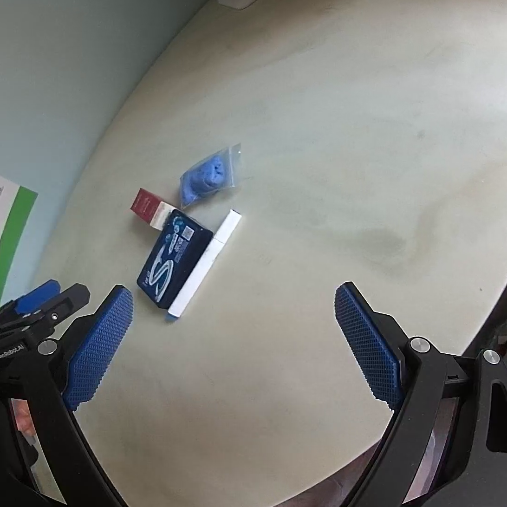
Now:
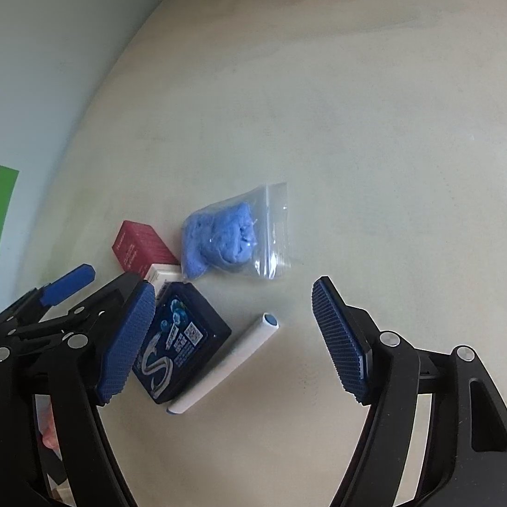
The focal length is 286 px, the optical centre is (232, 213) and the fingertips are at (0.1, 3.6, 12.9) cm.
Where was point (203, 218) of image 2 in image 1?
[192, 170]
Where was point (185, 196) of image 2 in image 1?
[180, 169]
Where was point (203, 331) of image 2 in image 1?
[194, 228]
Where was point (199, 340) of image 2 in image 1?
[192, 234]
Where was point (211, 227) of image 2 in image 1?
[198, 170]
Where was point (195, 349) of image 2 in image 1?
[189, 243]
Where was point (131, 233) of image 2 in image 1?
[146, 192]
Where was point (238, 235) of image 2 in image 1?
[214, 170]
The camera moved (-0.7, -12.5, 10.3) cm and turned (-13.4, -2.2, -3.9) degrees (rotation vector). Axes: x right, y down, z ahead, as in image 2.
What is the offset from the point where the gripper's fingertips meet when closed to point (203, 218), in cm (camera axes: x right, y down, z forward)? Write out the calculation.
Same point in image 1: (192, 170)
Lens distortion: small
Without the rotation = (192, 170) rotated by (13.4, 2.2, 3.9) degrees = (206, 96)
Disparity in y = 96 − 218 = -122 px
Pixels from centre = 96 − 213 = -117 px
Depth = (focal length × move down − pixels from centre × move ahead) ÷ disparity = (286 × (-12.5) − (-117) × 10.3) ÷ (-122) = (-3575 − (-1205.1)) ÷ (-122) = -2369.9 ÷ (-122) = 19.4 cm
Right of the camera = (x − centre x) × depth ÷ focal length = (203 − 232) × 19.4 ÷ 286 = -2.0 cm
Down from the camera = (y − centre y) × depth ÷ focal length = (218 − 213) × 19.4 ÷ 286 = 0.3 cm
From the fingertips = (right, down, depth) − fingertips = (-2.0, 0.3, 19.4) − (0.1, 3.6, 12.9) = (-2.1, -3.3, 6.5) cm
Would closing now pinch that exact spot? no
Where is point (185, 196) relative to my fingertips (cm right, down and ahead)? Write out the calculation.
Same point in image 1: (180, 169)
Lens distortion: small
Without the rotation = (180, 169) rotated by (13.4, 2.2, 3.9) degrees = (194, 94)
Disparity in y = 94 − 196 = -102 px
Pixels from centre = 94 − 213 = -119 px
Depth = (focal length × move down − pixels from centre × move ahead) ÷ disparity = (286 × (-12.5) − (-119) × 10.3) ÷ (-102) = (-3575 − (-1225.7)) ÷ (-102) = -2349.3 ÷ (-102) = 23.0 cm
Right of the camera = (x − centre x) × depth ÷ focal length = (185 − 232) × 23.0 ÷ 286 = -3.8 cm
Down from the camera = (y − centre y) × depth ÷ focal length = (196 − 213) × 23.0 ÷ 286 = -1.4 cm
From the fingertips = (right, down, depth) − fingertips = (-3.8, -1.4, 23.0) − (0.1, 3.6, 12.9) = (-3.9, -5.0, 10.1) cm
Would closing now pinch that exact spot? no
